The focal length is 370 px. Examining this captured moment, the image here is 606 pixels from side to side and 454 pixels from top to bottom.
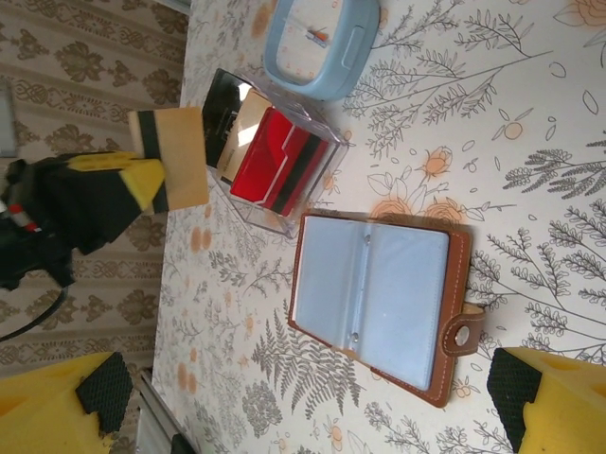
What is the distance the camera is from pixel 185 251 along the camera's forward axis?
57.7cm

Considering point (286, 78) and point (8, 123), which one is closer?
point (8, 123)

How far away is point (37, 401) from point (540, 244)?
205mm

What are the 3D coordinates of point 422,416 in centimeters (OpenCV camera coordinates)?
(7.3, 11.8, 22.8)

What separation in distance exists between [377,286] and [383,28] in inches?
7.65

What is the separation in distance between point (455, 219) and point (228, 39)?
1.436 ft

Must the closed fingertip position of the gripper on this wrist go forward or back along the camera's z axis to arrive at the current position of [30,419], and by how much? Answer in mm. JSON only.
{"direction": "back", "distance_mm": 31}

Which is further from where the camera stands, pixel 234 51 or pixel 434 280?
pixel 234 51

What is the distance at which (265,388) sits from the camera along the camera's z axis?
36.7 cm

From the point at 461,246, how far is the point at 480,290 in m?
0.027

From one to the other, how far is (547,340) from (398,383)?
94 millimetres

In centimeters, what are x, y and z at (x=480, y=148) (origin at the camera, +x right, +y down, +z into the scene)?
(10.1, -4.6, 21.3)

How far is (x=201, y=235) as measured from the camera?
1.737 feet

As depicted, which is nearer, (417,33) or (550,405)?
(550,405)

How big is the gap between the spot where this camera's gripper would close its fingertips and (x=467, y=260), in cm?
14.7

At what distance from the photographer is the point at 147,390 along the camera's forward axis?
66.4 cm

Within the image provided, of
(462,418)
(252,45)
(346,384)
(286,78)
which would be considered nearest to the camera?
(462,418)

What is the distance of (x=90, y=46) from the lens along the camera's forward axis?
0.630 meters

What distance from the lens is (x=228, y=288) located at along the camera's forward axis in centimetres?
44.8

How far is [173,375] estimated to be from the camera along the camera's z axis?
57.3 cm

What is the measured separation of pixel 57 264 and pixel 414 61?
0.279 metres

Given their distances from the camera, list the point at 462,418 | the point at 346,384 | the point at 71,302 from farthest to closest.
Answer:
the point at 71,302 > the point at 346,384 > the point at 462,418

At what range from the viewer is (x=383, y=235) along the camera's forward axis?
0.250 meters

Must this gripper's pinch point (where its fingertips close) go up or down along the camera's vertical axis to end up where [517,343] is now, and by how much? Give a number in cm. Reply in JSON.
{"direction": "down", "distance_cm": 2.5}

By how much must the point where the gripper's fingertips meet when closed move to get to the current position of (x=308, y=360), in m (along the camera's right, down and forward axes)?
(0.001, 0.080, 0.226)

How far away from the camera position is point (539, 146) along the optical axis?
18.8 centimetres

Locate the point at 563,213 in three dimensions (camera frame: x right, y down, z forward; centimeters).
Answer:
(12.5, -0.7, 17.7)
